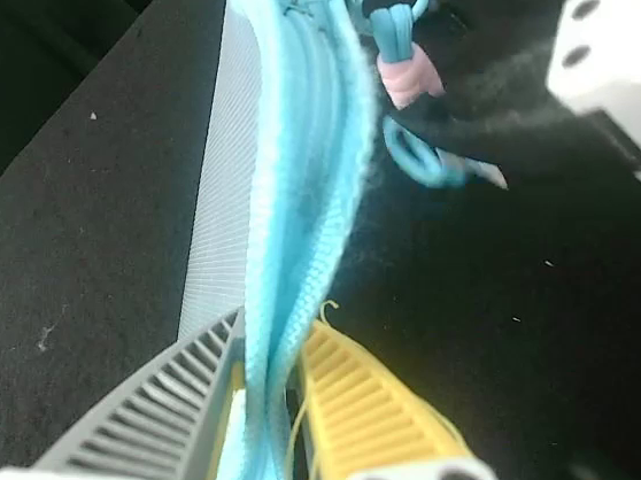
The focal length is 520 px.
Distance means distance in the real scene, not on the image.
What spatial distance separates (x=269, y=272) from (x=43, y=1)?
2.028 feet

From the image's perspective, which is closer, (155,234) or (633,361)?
(633,361)

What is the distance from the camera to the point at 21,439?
32.2 cm

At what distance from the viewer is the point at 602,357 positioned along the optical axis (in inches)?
8.45

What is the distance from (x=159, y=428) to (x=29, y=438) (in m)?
0.292

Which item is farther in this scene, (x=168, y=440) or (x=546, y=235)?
(x=546, y=235)

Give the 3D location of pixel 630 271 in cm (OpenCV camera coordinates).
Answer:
(12.7, 1.3, 21.9)

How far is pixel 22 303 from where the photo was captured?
1.186 feet

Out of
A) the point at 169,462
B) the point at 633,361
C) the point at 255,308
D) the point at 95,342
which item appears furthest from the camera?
the point at 95,342

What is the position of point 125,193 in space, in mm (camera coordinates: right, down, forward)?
(-129, -31, 343)

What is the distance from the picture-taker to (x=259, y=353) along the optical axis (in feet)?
0.362

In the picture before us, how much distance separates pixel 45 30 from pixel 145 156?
0.366 m

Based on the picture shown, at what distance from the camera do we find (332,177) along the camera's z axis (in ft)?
0.378

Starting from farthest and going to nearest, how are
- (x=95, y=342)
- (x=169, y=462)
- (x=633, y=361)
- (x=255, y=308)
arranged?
(x=95, y=342), (x=633, y=361), (x=255, y=308), (x=169, y=462)

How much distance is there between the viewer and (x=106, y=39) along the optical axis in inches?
24.80

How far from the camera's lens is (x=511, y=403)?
22.3 centimetres

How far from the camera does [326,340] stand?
11.6 centimetres

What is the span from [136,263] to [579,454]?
25.0cm

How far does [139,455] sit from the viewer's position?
8.0 cm

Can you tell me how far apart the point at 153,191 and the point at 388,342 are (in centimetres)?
17.9

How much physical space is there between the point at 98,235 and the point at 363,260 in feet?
0.602

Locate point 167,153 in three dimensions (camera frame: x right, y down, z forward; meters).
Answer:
(-0.100, -0.057, 0.337)

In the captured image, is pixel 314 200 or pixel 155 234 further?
pixel 155 234
